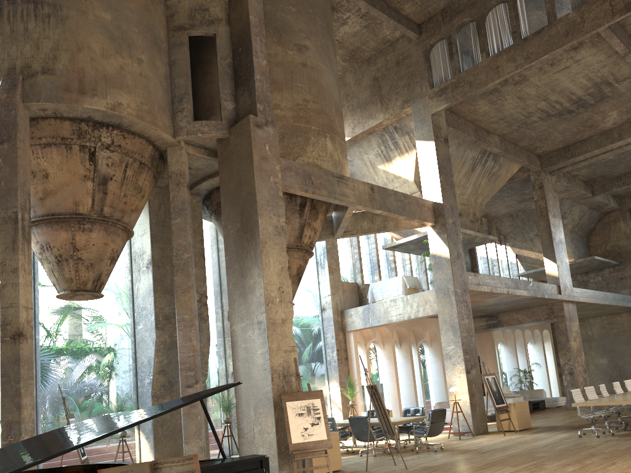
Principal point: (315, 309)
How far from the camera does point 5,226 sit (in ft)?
26.2

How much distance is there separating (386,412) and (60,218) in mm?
6620

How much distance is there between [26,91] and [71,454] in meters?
34.4

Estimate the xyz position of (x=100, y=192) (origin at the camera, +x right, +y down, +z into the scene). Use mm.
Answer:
(-3759, -2047, 9451)

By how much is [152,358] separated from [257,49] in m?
6.51

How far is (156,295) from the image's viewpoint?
1164cm

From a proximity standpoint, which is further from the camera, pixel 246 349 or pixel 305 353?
pixel 305 353

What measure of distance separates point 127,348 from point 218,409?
9.05m

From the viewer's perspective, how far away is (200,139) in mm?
10300

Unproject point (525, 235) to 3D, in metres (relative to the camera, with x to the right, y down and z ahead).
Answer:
(10.12, -3.57, 26.05)

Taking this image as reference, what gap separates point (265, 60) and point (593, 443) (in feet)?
31.7

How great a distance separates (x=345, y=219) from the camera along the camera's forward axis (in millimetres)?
13597

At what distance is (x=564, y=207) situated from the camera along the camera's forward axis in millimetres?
24294

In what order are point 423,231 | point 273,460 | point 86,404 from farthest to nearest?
point 86,404 → point 423,231 → point 273,460

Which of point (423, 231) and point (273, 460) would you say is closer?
point (273, 460)

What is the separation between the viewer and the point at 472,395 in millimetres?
14045

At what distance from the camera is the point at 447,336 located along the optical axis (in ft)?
47.4

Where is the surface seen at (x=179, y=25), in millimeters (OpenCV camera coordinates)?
(-2569, -5374, 10237)

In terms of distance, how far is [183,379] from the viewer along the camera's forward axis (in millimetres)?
9601

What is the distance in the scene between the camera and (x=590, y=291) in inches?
852

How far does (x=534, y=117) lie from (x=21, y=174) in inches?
590

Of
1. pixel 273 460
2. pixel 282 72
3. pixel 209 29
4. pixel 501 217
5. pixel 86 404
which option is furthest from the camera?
pixel 86 404

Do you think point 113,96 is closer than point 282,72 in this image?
Yes
